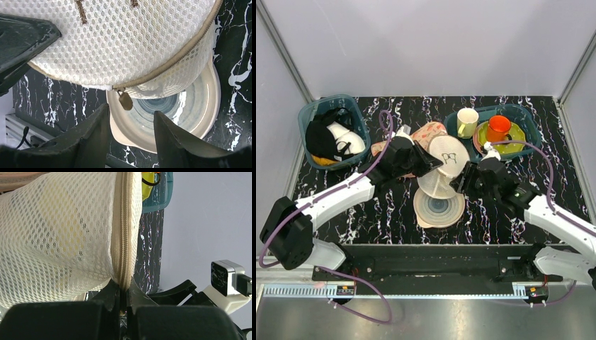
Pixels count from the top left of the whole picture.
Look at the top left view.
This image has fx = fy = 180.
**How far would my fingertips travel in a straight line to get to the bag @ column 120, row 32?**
The bag @ column 120, row 32 is located 6.4 cm from the end effector's fingertips.

